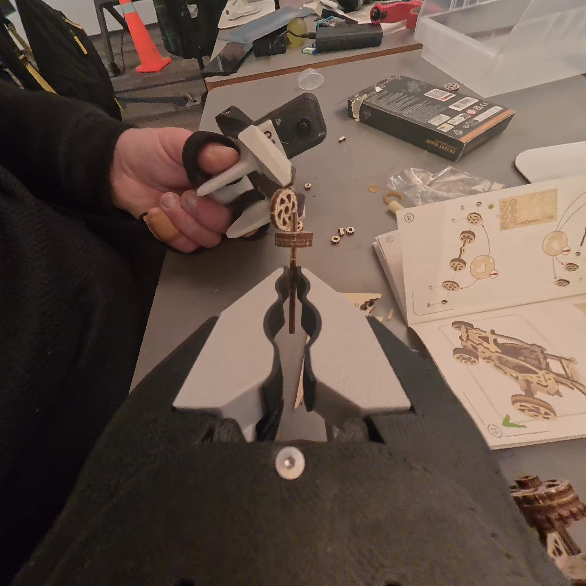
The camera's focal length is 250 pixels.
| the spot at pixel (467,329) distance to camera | 175 millimetres |
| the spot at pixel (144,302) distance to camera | 244 millimetres |
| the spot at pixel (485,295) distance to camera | 186 millimetres |
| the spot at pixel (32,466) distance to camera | 139 millimetres |
